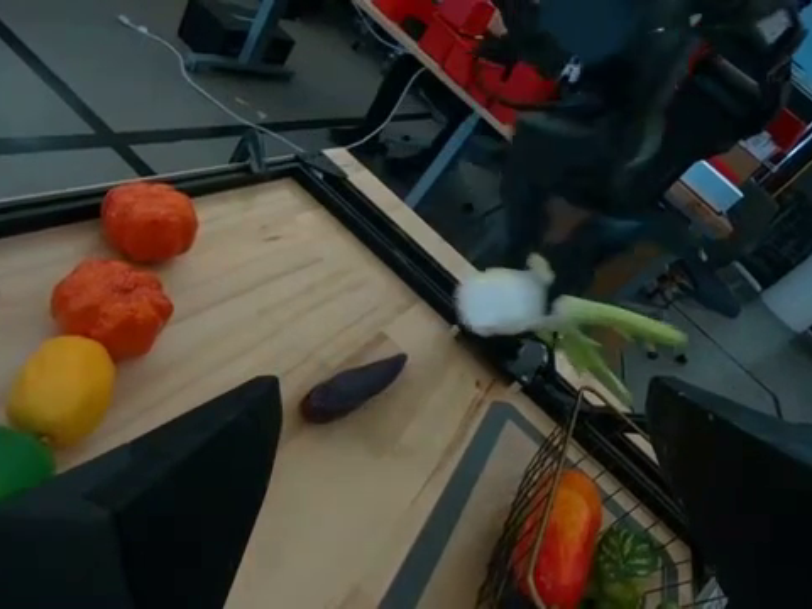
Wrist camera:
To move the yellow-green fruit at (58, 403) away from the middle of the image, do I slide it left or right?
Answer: left
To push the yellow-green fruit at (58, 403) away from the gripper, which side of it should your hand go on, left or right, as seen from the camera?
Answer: right
